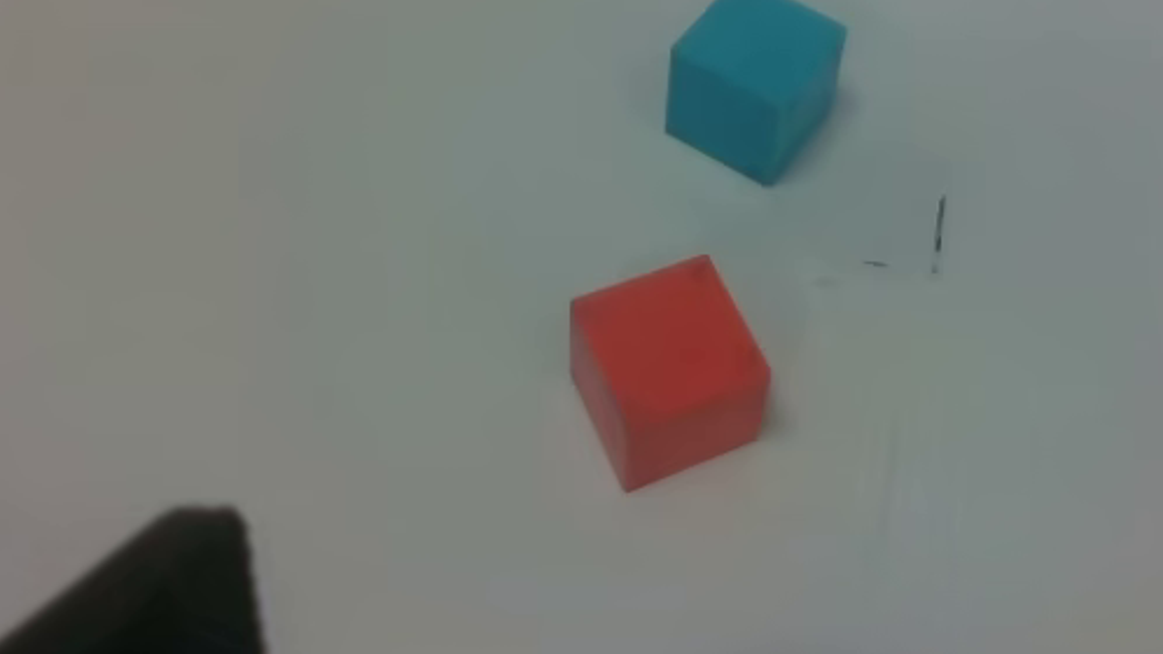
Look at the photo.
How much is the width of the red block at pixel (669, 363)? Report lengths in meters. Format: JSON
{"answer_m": 0.049}
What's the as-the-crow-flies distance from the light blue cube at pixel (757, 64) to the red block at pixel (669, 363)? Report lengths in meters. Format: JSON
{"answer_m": 0.105}
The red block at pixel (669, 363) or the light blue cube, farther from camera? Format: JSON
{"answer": "light blue cube"}
